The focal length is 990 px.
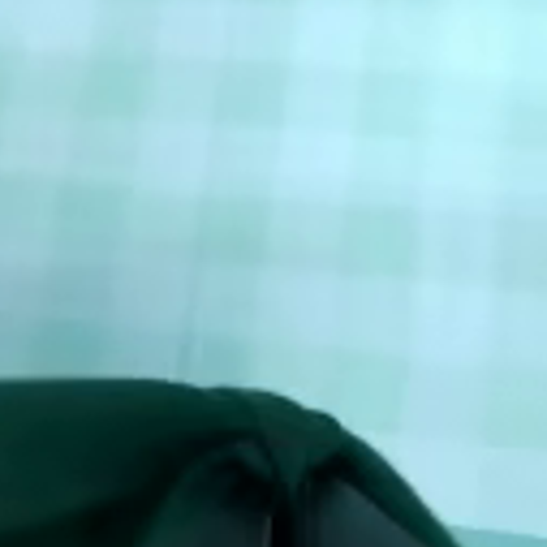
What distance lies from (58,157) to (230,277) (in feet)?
0.411

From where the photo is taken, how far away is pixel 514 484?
0.476 metres

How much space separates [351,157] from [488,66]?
9.2 centimetres

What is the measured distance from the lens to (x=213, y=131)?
555 mm

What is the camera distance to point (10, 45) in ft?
1.933

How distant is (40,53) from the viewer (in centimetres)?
58.4

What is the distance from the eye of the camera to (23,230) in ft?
1.815

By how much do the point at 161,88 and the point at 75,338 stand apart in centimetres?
15.1

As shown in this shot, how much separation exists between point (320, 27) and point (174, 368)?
21.1 centimetres

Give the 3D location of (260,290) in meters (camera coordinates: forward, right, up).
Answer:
(0.525, -0.007, -0.009)

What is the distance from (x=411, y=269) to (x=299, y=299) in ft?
0.200

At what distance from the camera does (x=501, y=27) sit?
55.2 cm

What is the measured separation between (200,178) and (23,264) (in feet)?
0.357

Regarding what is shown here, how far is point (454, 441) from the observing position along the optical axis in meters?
0.488

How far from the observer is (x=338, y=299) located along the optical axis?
20.40 inches

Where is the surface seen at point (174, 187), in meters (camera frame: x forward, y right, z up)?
(0.548, -0.055, 0.048)

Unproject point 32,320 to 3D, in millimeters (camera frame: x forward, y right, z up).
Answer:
(538, -131, -26)

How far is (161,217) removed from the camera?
21.44 inches
